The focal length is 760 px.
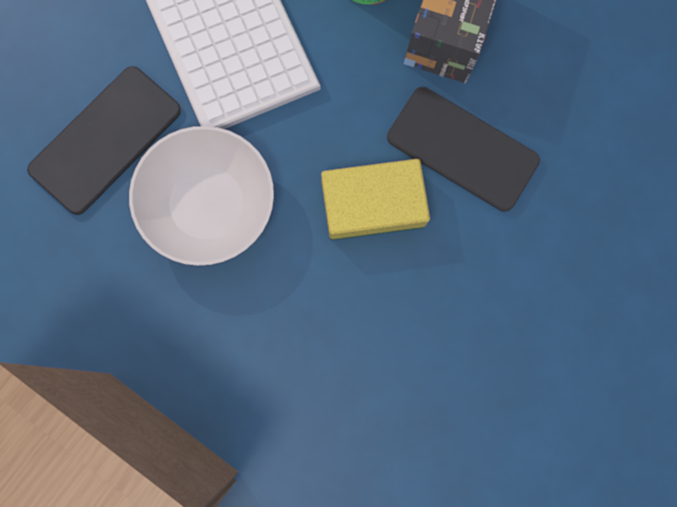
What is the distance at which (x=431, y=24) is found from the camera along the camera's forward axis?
0.741 meters

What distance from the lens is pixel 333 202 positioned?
0.746 m

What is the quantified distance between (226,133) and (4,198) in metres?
0.237

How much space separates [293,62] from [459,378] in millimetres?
364

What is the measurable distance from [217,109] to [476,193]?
278 mm

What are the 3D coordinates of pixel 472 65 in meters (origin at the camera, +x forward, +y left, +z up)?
(0.764, -0.135, 0.190)

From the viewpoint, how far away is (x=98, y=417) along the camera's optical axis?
0.533 meters

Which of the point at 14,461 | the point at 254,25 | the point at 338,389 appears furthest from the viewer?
the point at 254,25

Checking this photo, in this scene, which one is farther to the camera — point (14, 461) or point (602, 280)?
point (602, 280)

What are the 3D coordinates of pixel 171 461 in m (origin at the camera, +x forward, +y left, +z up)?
(0.562, 0.124, -0.154)

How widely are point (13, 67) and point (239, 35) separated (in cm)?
24.0

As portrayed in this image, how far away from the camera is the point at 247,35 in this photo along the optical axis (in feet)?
2.603

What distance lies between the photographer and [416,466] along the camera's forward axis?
735mm

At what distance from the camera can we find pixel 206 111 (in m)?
0.777

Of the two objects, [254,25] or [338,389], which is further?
[254,25]

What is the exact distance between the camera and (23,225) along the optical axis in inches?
30.20

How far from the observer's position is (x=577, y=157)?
0.797m
